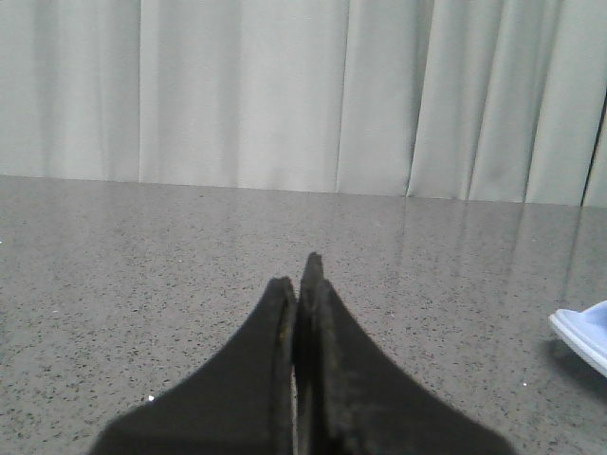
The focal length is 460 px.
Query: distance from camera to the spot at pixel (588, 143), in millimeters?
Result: roughly 743 millimeters
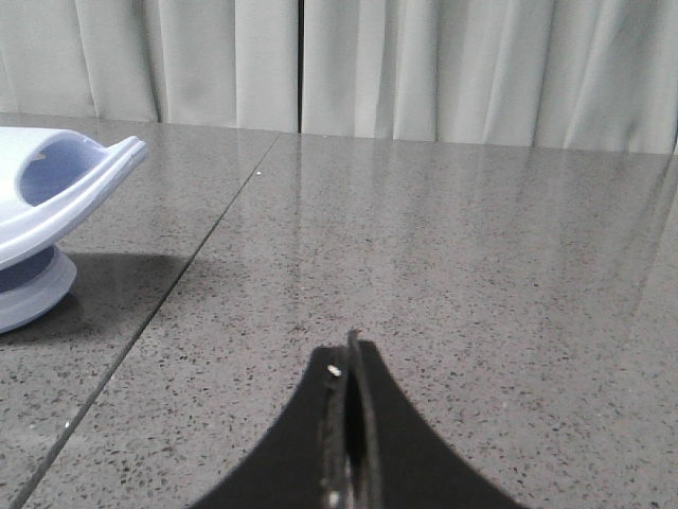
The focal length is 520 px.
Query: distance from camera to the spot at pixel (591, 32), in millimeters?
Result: roughly 651 millimeters
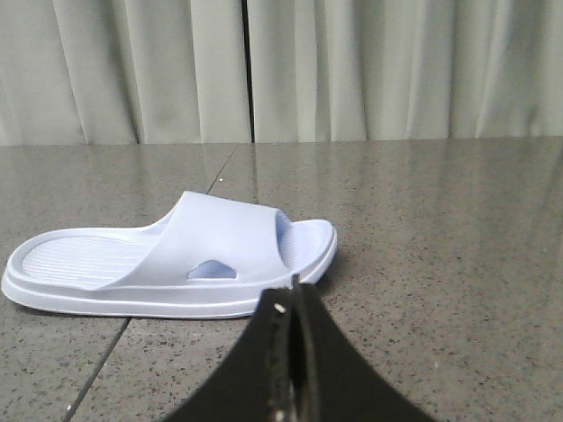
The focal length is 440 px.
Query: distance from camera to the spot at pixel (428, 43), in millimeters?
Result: roughly 657 millimeters
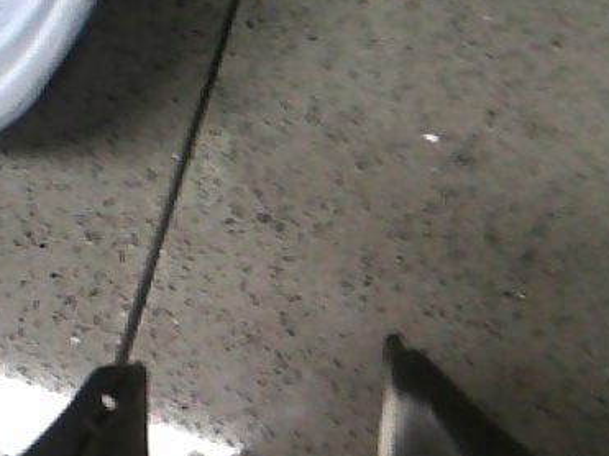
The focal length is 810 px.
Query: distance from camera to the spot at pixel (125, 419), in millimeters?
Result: roughly 100 millimeters
